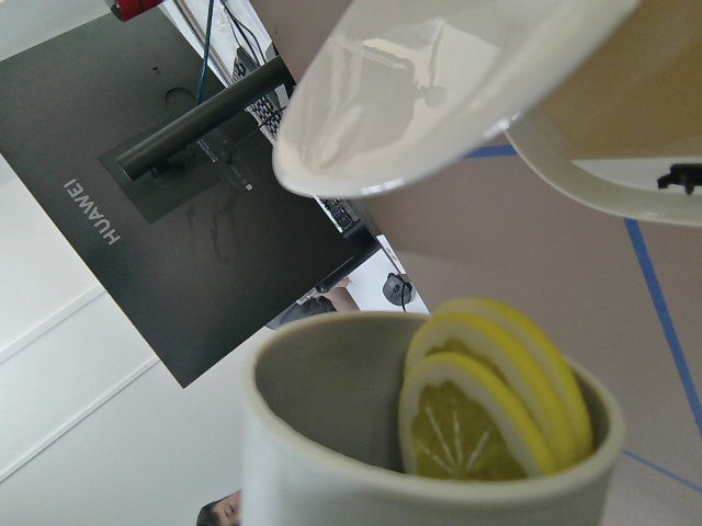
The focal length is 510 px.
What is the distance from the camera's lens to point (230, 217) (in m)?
0.742

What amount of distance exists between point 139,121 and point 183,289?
26.1 centimetres

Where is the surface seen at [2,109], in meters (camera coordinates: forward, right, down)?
(0.704, -0.487, -0.213)

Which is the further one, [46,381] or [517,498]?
[46,381]

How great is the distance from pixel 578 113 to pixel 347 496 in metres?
0.176

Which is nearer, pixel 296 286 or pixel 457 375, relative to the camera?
pixel 457 375

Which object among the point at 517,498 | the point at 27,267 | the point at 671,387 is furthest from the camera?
the point at 27,267

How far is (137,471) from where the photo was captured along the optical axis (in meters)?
2.434

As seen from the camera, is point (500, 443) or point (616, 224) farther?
point (616, 224)

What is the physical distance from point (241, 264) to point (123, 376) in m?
1.954

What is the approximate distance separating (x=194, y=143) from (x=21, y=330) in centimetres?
194.6

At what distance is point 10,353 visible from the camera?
2.192 meters

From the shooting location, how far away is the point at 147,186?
0.722 meters

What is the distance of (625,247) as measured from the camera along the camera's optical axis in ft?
1.259

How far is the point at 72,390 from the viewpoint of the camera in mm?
2294

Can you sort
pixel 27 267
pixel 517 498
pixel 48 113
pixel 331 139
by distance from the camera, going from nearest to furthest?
pixel 517 498, pixel 331 139, pixel 48 113, pixel 27 267

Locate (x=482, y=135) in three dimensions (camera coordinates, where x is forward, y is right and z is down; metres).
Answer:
(0.111, 0.028, -0.028)

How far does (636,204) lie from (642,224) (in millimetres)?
208

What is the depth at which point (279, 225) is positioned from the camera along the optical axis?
76.0 centimetres

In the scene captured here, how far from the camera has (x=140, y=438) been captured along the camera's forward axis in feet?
7.983

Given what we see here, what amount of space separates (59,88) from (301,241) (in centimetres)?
41.1

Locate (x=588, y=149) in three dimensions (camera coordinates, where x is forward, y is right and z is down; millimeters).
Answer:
(191, 89, -42)

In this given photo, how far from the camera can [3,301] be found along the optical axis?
217.4 cm
